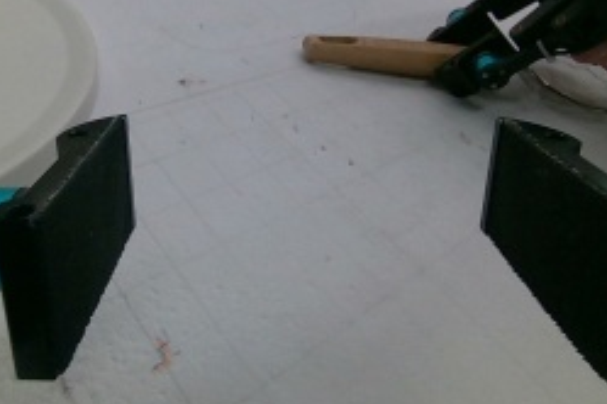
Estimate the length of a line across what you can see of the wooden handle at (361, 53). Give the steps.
True size ≈ 8.4 cm
Edge pixels: (302, 47), (446, 62)
Size in the image = √((446 − 302)² + (62 − 47)²) = 145 px
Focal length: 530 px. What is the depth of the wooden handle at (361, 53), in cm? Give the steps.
Depth = focal length × true size ÷ size in the image = 530 × 8.4 ÷ 145 = 30.7 cm
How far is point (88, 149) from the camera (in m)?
0.085
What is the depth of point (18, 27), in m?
0.251
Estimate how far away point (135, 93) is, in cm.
24.7
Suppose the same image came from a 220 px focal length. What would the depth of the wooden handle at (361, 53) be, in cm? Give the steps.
Depth = focal length × true size ÷ size in the image = 220 × 8.4 ÷ 145 = 12.7 cm
